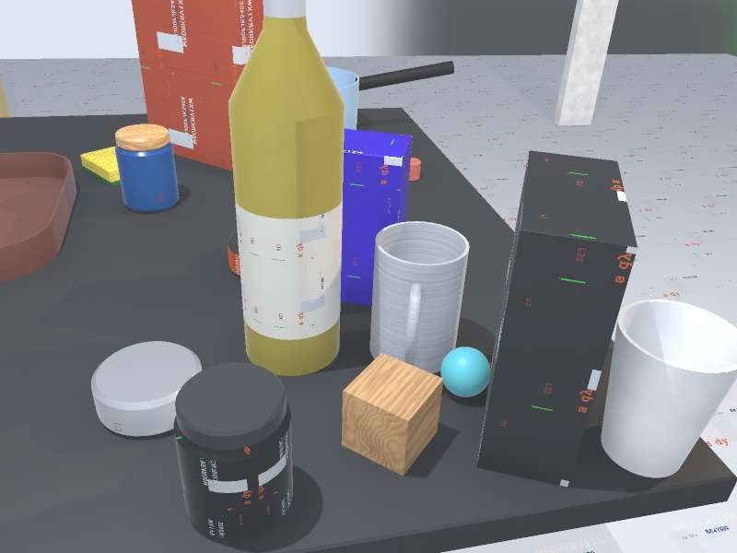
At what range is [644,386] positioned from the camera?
17.46 inches

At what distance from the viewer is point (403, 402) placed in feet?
1.524

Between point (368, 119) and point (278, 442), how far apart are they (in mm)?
921

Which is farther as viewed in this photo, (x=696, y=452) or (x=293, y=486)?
(x=696, y=452)

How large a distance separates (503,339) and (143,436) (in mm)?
289

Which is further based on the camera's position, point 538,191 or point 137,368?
point 137,368

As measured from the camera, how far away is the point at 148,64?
0.967m

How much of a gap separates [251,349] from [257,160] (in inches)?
7.29

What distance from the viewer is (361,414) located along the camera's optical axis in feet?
1.550

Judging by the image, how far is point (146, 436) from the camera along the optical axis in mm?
501

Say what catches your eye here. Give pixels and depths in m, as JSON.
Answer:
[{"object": "mug", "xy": [417, 287], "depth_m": 0.517}, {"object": "box", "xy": [556, 314], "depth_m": 0.404}, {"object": "ball", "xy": [465, 371], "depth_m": 0.530}, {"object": "bottle", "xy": [288, 195], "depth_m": 0.480}]

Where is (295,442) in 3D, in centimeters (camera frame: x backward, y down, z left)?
(-50.1, 13.1, 5.7)

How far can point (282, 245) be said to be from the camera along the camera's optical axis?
502mm

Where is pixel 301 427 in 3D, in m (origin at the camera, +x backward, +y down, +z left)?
(-0.516, 0.122, 0.054)

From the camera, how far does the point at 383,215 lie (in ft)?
2.018

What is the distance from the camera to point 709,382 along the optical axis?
0.422m

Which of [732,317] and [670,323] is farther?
[732,317]

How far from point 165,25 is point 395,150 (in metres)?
0.509
